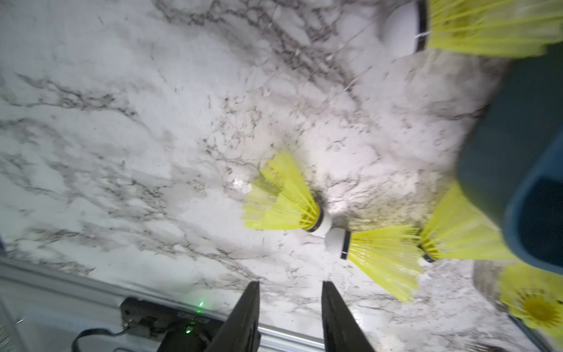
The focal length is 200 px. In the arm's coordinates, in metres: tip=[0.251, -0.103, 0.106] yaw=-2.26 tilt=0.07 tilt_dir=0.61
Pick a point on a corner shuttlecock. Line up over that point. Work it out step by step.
Corner shuttlecock: pixel (280, 207)
Spot straight below the gripper: (292, 207)
Error right in the picture ≈ -0.010 m
Error up in the picture ≈ 0.001 m
Picture right, in the arm's axes = (cos(yaw), sin(yaw)) = (cos(-2.26), sin(-2.26)) = (-0.636, -0.772)
Picture up, in the arm's axes = (-sin(yaw), cos(yaw)) = (0.772, -0.636)
Move = error right × picture right + error up × picture up = -0.010 × (-0.636, -0.772) + 0.001 × (0.772, -0.636) = (0.007, 0.007) m
Goal = tip + move = (0.251, -0.103) + (0.007, 0.007) = (0.258, -0.096) m
Length of the move = √(0.007² + 0.007²) = 0.010 m
Lined up to begin with (within 0.02 m)? 0.010 < 0.02, so yes
